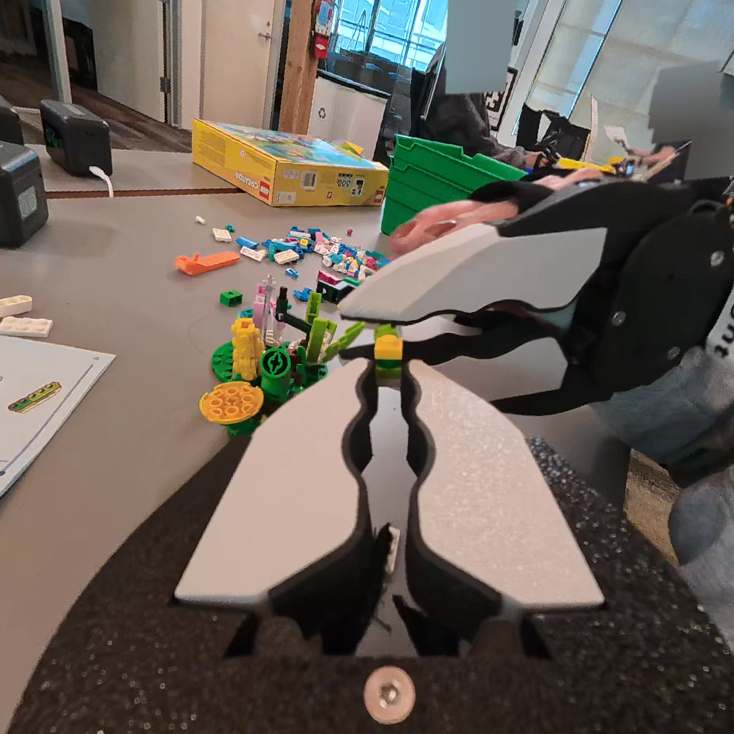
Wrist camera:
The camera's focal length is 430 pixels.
How far from the surface at [104, 393] is the surface at [406, 400]? A rough figure will do. Tell me briefly.
Estimated: 21 cm.

How far from the surface at [38, 548] is the surface at [185, 146]? A rough figure will do. Tell me briefly.
Estimated: 421 cm.

How far from the surface at [574, 573] is the surface at [100, 219]? A rough figure will do. Tell me briefly.
Estimated: 51 cm.

I want to know how far the surface at [100, 219] is from the camera. A rough figure will do. Tell me briefly.
About 45 cm.

Determine whether the surface at [574, 573] is positioned farther from the camera than the surface at [383, 363]. Return a boolean.
False

